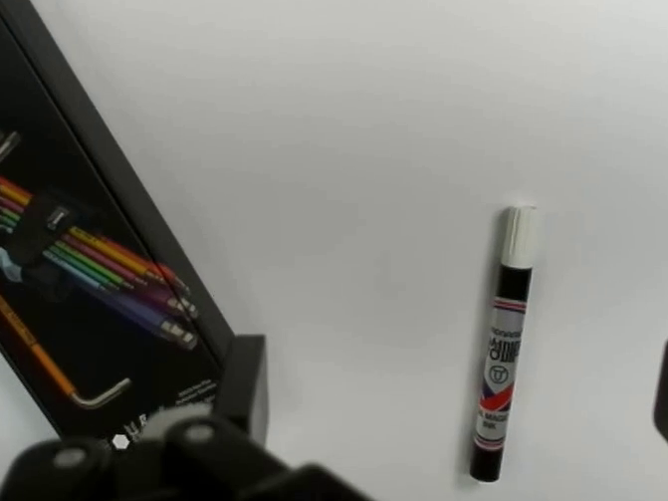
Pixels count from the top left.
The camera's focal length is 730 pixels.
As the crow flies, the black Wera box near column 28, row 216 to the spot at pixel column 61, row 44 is 0.08m.
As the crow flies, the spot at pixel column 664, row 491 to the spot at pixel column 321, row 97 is 0.27m.
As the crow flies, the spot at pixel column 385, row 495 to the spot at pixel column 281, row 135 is 0.20m.
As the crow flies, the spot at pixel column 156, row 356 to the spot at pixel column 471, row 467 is 0.17m.
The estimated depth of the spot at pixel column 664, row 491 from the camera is 0.38m.
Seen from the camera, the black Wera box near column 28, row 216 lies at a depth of 0.33m.
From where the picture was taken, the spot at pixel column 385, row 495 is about 0.39m away.
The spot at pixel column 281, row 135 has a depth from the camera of 0.35m.
